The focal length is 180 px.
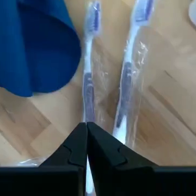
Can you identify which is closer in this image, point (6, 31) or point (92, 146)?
point (92, 146)

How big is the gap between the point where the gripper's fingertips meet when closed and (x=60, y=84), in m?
0.07

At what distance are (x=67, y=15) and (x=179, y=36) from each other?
10.8 centimetres

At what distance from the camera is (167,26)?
0.587 ft

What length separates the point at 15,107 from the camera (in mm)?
163

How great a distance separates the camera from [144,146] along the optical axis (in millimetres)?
173

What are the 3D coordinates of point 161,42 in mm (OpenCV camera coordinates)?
(59, -53, 178)

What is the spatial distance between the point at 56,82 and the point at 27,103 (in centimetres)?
3.4

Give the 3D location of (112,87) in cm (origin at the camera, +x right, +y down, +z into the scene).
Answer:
(1.3, -1.0, 17.1)

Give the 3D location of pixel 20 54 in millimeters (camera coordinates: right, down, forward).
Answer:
(-67, -37, 144)

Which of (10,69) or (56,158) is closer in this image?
(56,158)

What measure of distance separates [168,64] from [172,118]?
0.05m

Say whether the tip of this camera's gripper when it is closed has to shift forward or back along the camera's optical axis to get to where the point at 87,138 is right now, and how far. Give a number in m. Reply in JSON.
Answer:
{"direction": "back", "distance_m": 0.026}

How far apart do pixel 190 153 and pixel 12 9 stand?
204mm

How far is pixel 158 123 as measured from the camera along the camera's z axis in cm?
17.5

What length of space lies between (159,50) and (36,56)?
11.7 cm

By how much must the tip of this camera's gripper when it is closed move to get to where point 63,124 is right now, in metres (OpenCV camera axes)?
(-0.027, 0.007, 0.057)

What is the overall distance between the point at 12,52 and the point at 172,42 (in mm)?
148

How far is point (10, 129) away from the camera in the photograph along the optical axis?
0.529 feet

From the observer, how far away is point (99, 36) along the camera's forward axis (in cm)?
17.2

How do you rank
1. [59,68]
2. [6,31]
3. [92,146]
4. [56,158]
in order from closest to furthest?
[56,158]
[92,146]
[6,31]
[59,68]

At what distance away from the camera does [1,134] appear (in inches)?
6.31

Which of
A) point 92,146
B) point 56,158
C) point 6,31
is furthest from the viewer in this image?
point 6,31

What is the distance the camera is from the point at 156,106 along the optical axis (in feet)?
0.57

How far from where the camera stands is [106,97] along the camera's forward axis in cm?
17.0

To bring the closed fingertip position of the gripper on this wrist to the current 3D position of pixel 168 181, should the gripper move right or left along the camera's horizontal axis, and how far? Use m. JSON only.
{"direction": "right", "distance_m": 0.020}

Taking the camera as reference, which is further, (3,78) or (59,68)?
(59,68)
